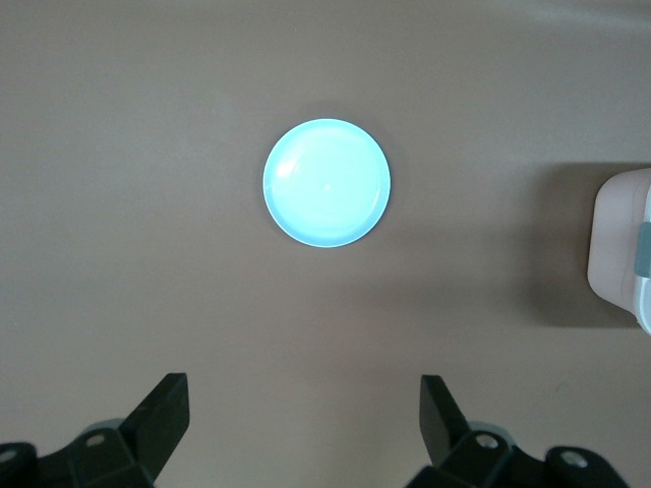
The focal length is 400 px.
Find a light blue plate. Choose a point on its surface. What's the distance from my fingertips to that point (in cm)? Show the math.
Where the fingertips would meet: pixel (304, 397), depth ≈ 16.4 cm
Light blue plate: pixel (327, 185), depth ≈ 58.7 cm
Ahead = object depth − fingertip depth = 58.7 − 16.4 = 42.3 cm
Right of the fingertips ≈ 0.8 cm
Down from the fingertips ≈ -15.6 cm
Distance = √(ahead² + right² + down²) = √(42.3² + 0.8² + (-15.6)²) = 45.1 cm
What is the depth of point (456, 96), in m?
0.576
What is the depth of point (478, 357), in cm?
63.0
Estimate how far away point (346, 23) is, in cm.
56.2
